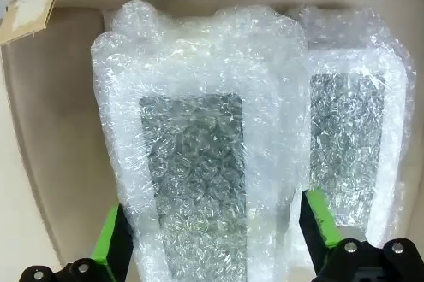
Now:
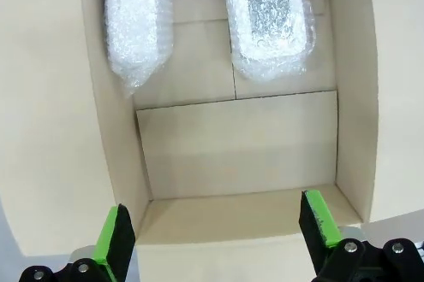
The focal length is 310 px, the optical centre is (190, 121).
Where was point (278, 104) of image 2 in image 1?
hidden
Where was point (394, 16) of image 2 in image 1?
out of view
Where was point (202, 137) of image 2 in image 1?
out of view
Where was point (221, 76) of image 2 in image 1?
hidden
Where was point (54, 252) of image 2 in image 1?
out of view
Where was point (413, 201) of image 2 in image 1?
out of view
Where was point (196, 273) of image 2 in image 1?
out of view
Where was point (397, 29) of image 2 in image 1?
out of view
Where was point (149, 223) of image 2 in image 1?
out of view
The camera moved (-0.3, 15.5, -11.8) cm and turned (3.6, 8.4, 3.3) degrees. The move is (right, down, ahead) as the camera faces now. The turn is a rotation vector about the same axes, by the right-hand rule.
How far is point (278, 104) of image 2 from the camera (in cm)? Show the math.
Same point in image 1: hidden, so can't triangulate
Depth ≈ 36.6 cm
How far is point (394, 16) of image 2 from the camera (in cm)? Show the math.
Same point in image 1: out of view, so can't triangulate
Depth ≈ 24.3 cm
